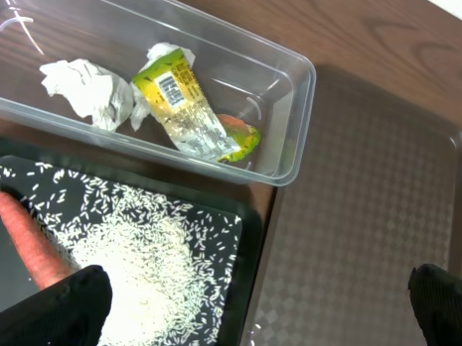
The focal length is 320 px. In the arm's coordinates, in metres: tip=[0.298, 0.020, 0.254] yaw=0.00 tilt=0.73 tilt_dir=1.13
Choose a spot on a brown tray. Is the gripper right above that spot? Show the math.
Brown tray: pixel (370, 217)
Spot straight below the gripper: (167, 244)
Offset right in the image ≈ 0.258 m
Offset up in the image ≈ 0.033 m
Image right, in the arm's axes = (cos(yaw), sin(yaw)) = (cos(0.00), sin(0.00)) = (1.000, 0.000)
Image up, in the arm's axes = (-sin(yaw), cos(yaw)) = (0.000, 1.000)
Move = offset right * image right + offset up * image up = 0.258 * (1.000, 0.000) + 0.033 * (0.000, 1.000) = (0.258, 0.033) m
Target = tip + move = (0.298, 0.020) + (0.258, 0.033) = (0.556, 0.053) m
Distance to move = sqrt(0.258^2 + 0.033^2) = 0.260 m
Lined up (within 0.02 m)? 0.260 >= 0.02, so no
